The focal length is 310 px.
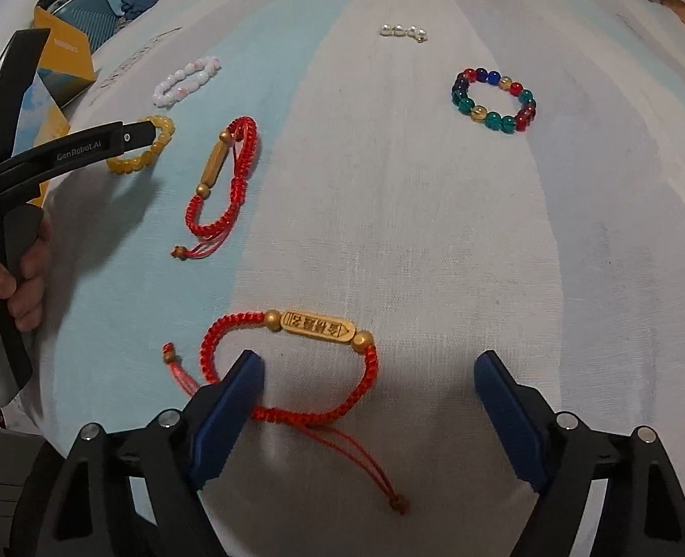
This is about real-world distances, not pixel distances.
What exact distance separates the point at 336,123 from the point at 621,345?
0.194 metres

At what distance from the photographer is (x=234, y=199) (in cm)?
15.0

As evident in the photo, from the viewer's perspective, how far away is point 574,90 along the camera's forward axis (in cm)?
16.9

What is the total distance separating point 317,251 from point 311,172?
4.7 cm

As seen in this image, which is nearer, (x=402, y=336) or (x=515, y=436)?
(x=515, y=436)

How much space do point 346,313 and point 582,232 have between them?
4.88 inches

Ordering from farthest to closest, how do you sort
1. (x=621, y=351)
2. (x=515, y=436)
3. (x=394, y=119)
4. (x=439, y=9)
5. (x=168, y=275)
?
(x=439, y=9) → (x=394, y=119) → (x=168, y=275) → (x=621, y=351) → (x=515, y=436)

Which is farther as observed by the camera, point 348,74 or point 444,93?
point 348,74

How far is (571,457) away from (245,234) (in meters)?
0.152

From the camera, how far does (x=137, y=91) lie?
0.255 meters

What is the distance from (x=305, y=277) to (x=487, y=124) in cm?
13.6

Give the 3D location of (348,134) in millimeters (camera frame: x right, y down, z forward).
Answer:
(2, -81, 163)

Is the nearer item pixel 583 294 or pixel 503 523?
pixel 503 523

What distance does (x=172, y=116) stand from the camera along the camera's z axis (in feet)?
0.679

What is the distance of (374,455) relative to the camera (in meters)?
0.101

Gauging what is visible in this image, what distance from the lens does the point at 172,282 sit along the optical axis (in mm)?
143

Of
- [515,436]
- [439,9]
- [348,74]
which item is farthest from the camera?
[439,9]

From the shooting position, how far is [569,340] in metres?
0.106

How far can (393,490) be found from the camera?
0.312 feet

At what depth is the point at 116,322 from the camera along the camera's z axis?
0.140 m

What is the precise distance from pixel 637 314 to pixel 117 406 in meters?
0.268

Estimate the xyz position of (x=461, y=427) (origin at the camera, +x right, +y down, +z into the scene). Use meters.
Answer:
(0.043, 0.056, 0.101)

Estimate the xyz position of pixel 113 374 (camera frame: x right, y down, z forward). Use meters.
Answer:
(-0.124, 0.051, 0.129)
